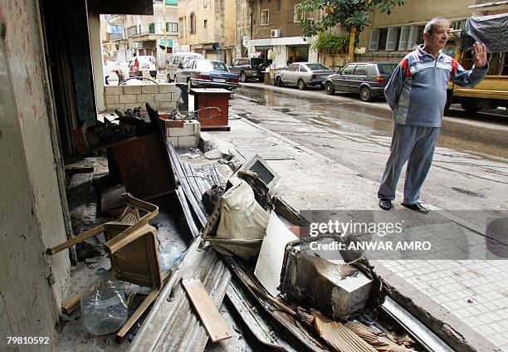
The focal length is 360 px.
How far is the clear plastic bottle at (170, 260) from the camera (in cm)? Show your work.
Edge pixels: (170, 247), (170, 269)
Physical size ≈ 22.4 cm
Apparent size = 269 - 247 = 22 px
Distance = focal length × physical size / apparent size = 360 × 22.4 / 22 = 366.5 cm
